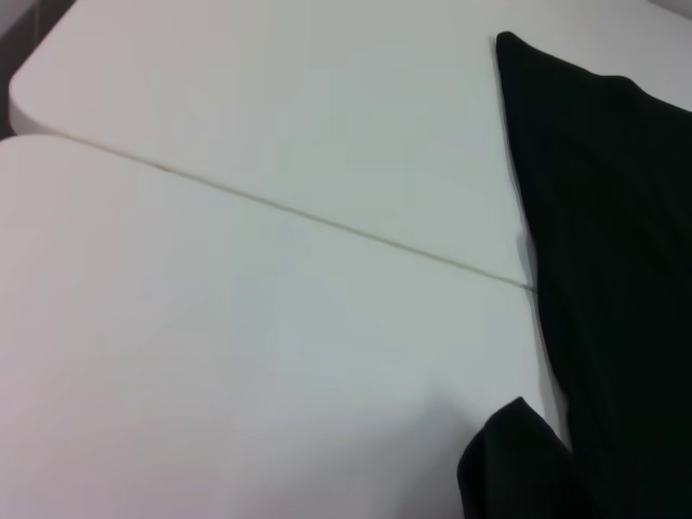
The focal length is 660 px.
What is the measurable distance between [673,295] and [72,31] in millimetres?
361

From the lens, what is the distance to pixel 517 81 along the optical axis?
50.0 centimetres

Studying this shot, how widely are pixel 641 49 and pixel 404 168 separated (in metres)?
0.415

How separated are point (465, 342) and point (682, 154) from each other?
31.4 cm

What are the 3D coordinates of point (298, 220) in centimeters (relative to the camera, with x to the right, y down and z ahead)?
(-1.9, -2.1, 31.8)

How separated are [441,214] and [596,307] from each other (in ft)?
0.309

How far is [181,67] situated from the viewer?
0.369m

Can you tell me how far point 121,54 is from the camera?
0.358 meters

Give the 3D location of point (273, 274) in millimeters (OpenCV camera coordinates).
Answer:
(-29, 5, 289)

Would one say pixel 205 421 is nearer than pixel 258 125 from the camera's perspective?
Yes

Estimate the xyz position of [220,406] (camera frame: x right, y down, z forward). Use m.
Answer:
(-0.043, 0.052, 0.238)

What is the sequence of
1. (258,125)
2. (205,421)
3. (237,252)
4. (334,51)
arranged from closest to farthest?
(205,421), (237,252), (258,125), (334,51)

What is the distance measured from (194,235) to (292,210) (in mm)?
54

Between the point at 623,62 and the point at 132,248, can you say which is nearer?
the point at 132,248

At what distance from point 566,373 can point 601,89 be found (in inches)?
12.45

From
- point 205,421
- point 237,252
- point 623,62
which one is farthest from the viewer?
point 623,62

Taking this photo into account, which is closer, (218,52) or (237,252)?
(237,252)

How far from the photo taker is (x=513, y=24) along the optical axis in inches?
23.15

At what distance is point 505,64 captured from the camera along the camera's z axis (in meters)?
0.513

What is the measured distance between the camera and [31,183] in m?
0.276

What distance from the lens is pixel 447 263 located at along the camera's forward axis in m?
0.338

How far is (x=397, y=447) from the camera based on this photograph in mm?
256

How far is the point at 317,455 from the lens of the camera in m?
0.239
